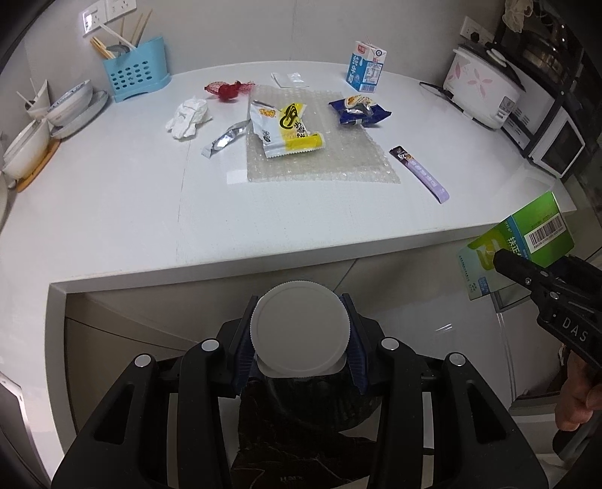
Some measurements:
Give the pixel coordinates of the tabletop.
(113,211)
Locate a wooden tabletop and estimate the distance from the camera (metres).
I can't answer that: there isn't a wooden tabletop in the photo.
